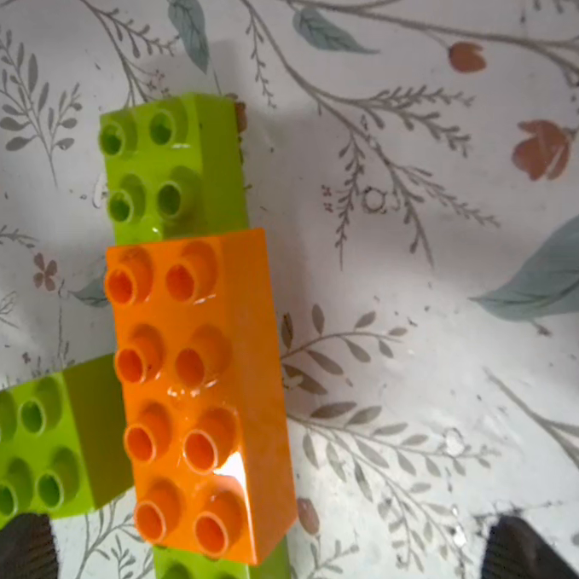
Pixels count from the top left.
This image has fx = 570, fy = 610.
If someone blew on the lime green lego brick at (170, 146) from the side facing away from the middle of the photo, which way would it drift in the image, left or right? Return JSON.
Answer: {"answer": "right"}
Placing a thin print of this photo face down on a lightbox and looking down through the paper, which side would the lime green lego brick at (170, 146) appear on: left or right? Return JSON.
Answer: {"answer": "right"}
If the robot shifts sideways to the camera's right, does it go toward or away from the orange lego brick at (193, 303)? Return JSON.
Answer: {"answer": "away from"}
